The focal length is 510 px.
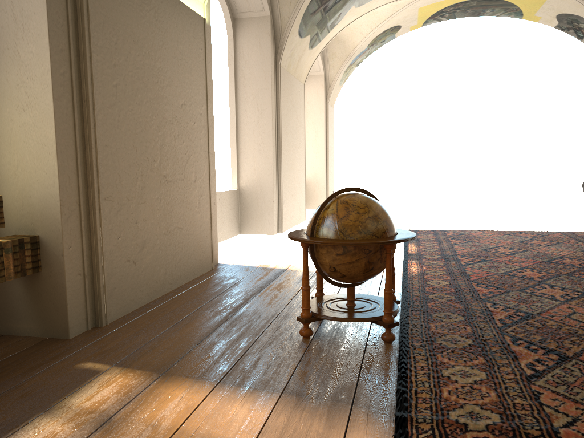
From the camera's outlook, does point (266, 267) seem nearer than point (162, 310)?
No

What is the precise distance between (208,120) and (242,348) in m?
4.54

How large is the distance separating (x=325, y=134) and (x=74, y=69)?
51.3 ft

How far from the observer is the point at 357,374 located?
4.02m

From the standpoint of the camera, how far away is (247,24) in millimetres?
12108

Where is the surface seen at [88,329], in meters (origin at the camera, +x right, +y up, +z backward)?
(-2.11, -1.04, -5.24)

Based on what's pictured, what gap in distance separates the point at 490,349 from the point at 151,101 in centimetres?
476

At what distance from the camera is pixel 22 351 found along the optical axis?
4649 millimetres

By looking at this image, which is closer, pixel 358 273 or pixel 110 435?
pixel 110 435

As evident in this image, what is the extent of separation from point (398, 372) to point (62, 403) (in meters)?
2.51

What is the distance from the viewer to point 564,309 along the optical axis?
5.67m

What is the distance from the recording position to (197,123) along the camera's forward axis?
768 centimetres

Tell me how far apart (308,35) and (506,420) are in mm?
12229

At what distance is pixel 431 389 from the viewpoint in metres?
3.68

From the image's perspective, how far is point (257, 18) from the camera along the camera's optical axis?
1204 centimetres

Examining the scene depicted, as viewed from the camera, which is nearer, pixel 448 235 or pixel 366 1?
pixel 448 235

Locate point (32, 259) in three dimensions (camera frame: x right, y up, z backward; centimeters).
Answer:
(-248, -29, -483)

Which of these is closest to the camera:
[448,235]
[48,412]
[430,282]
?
[48,412]

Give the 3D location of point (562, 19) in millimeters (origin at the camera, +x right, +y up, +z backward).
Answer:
(9813, 7595, -18337)

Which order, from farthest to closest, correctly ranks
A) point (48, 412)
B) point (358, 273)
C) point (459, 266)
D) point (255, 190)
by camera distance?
point (255, 190) → point (459, 266) → point (358, 273) → point (48, 412)

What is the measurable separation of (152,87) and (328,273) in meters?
3.35

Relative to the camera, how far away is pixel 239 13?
12058 mm

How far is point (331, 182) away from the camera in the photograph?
21299 millimetres
